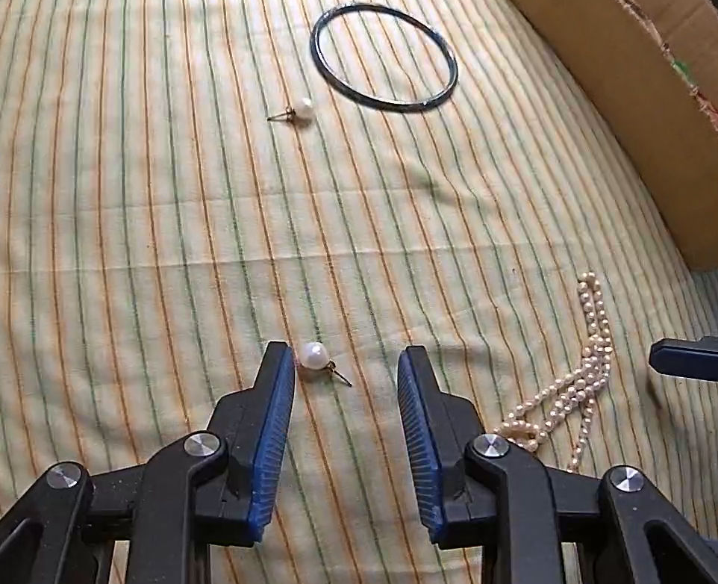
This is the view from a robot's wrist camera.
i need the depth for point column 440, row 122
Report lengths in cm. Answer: Close to 18.2 centimetres.
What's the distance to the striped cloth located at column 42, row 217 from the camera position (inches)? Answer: 5.1 inches or so.
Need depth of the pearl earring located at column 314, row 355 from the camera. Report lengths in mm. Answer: Its depth is about 140 millimetres.
